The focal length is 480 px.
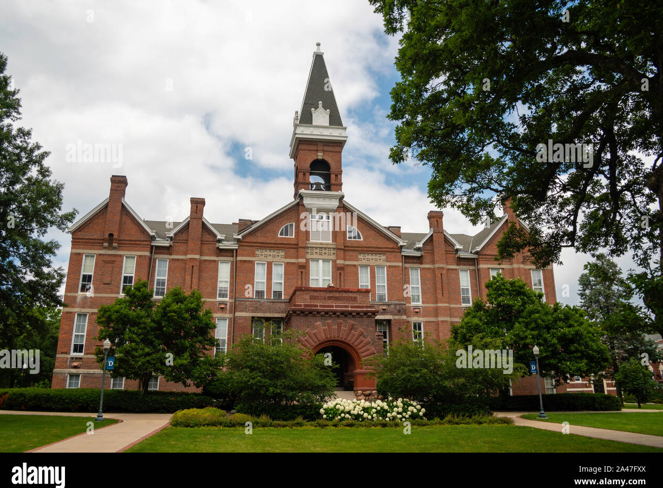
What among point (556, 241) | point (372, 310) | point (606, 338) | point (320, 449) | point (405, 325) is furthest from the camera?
point (606, 338)

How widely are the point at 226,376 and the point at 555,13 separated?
62.5ft

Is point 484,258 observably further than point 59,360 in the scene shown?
Yes

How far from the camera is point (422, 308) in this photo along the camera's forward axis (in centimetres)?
3911

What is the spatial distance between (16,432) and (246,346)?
9.28m

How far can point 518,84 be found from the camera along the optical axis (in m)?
12.1

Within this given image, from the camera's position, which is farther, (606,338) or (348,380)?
(606,338)

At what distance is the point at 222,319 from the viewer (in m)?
36.2

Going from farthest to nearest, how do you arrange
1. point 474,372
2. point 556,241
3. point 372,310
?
point 372,310 > point 474,372 > point 556,241

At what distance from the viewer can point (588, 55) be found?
12.4 metres

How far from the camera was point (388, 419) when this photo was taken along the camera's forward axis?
69.4ft

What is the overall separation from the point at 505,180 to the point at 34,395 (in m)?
26.3

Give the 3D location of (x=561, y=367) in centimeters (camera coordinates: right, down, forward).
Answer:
(1358, 729, 2862)

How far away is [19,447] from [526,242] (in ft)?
53.3

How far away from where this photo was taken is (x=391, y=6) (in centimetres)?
1386

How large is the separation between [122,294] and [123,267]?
84.8 inches

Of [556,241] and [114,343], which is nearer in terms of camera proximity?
[556,241]

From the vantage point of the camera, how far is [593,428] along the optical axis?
19.5 m

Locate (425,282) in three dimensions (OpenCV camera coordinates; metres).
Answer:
(7.74, 3.20, 39.87)

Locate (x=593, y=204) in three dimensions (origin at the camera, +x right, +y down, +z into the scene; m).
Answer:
(8.70, -1.32, 16.12)

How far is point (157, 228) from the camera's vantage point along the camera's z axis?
1612 inches

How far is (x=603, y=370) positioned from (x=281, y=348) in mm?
20431
